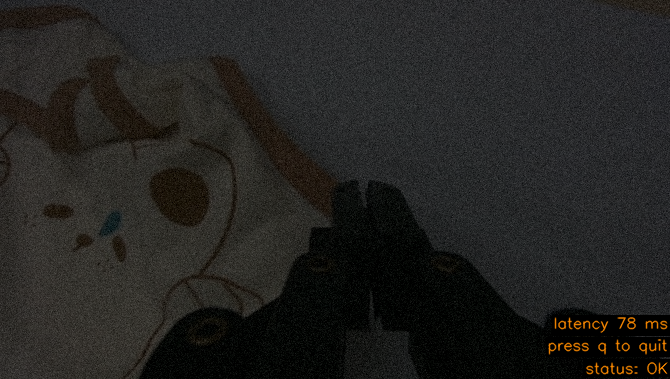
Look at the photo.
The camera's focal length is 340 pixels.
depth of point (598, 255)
Approximately 13.5 centimeters
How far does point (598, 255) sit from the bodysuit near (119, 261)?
Approximately 18.9 centimeters
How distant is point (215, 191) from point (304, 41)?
Approximately 11.4 centimeters
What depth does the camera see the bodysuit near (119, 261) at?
Approximately 13.3 centimeters
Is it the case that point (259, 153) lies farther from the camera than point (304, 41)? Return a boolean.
False
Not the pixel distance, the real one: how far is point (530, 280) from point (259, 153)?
Approximately 11.8 centimeters
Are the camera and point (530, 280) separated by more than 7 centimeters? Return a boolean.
True
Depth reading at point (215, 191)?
Approximately 13.5 centimeters
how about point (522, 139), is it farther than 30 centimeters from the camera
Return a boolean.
False
